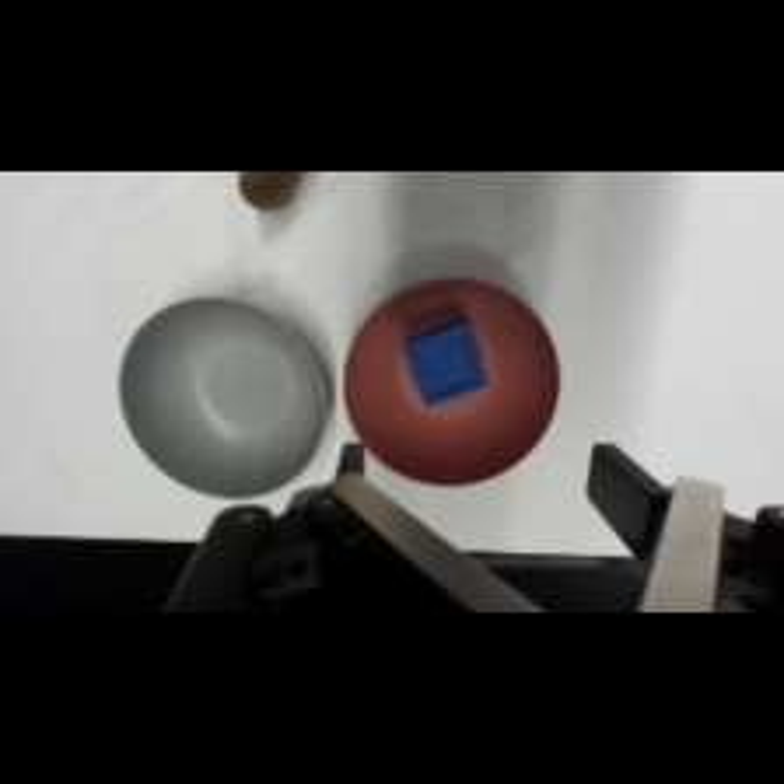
**Question:** What width must the gripper clear to close on the blue cube near <446, 362>? [inches] Round it.
**Answer:** 2 inches

**Question:** Does the round reddish bowl near <477, 435> stretch wider than 2.8 inches?
**Answer:** yep

**Question:** Need depth of the round reddish bowl near <477, 435> from the camera. [inches] Round it.
**Answer:** 16 inches

**Question:** what is distance of the blue cube near <446, 362> to the camera
[inches] Round it.
**Answer:** 14 inches

